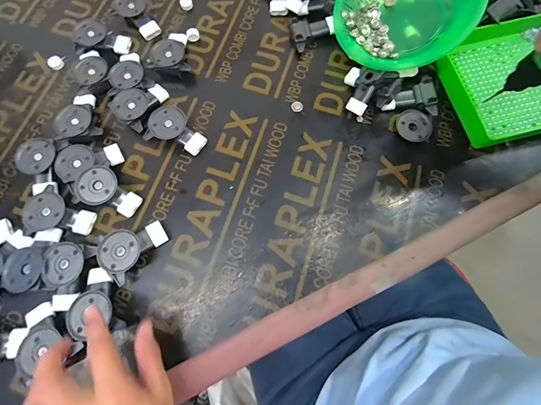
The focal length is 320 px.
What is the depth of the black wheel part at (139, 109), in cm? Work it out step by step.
Endpoints: (157, 83), (126, 126)
Real size ≈ 6.6 cm
Apparent size = √((157 − 126)² + (126 − 83)²) = 53 px
Distance from the camera = focal length × real size ÷ apparent size = 320 × 6.6 ÷ 53 = 39.8 cm
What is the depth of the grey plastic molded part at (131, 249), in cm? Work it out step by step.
Endpoints: (106, 273), (159, 221)
Real size ≈ 8.0 cm
Apparent size = √((159 − 106)² + (273 − 221)²) = 74 px
Distance from the camera = focal length × real size ÷ apparent size = 320 × 8.0 ÷ 74 = 34.6 cm
